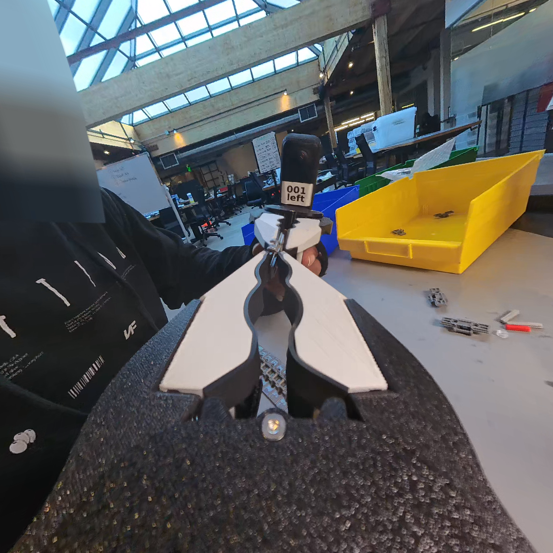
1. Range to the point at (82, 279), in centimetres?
25.2 centimetres
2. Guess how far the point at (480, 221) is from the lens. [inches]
11.8 inches
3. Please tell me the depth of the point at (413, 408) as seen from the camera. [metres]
0.059 metres
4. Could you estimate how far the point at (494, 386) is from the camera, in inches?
7.1 inches
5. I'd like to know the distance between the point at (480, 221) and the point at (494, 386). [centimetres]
21.7 centimetres
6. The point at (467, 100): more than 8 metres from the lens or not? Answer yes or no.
No
